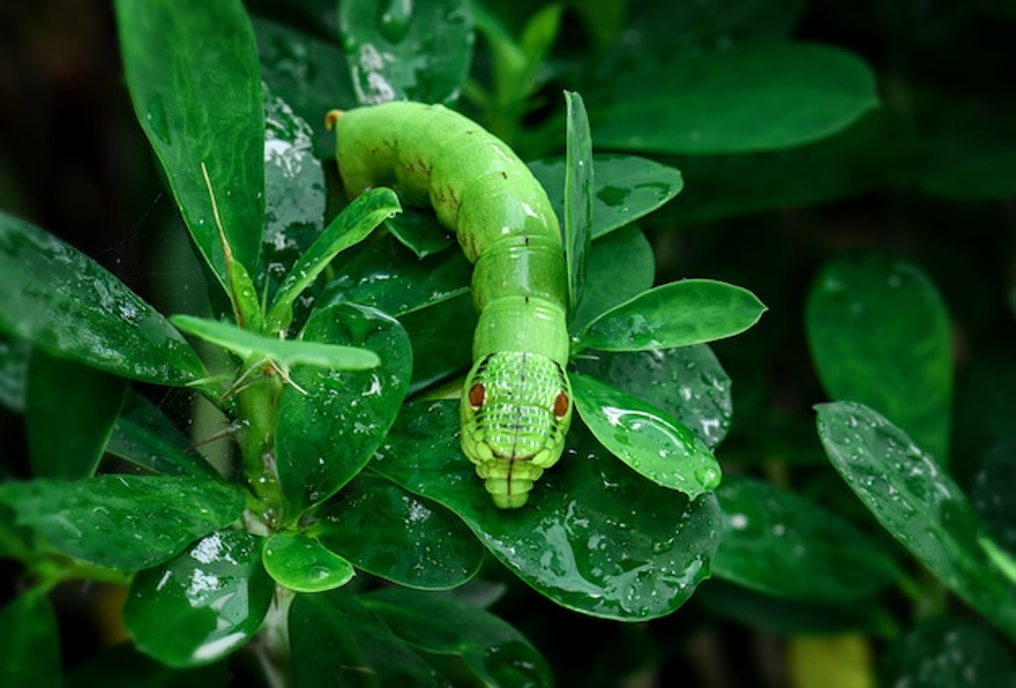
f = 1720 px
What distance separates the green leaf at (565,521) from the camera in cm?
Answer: 21.2
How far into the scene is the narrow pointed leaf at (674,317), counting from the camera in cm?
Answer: 21.8
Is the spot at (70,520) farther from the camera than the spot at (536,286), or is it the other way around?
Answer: spot at (536,286)
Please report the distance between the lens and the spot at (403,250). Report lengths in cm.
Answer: 23.5
